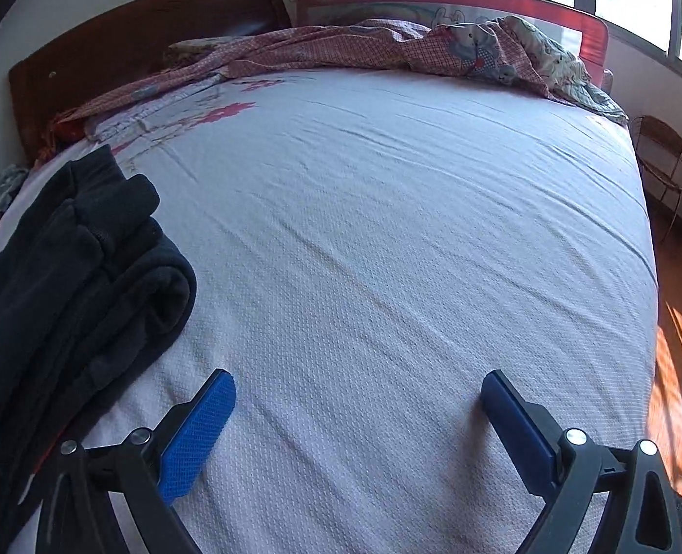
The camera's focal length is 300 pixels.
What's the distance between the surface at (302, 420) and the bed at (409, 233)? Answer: About 4.7 in
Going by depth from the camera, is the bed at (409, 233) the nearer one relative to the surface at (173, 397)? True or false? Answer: False
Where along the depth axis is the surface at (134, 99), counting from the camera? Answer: About 29.4 in
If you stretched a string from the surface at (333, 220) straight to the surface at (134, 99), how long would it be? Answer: About 43.7 in
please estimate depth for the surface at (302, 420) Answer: About 4.1 in
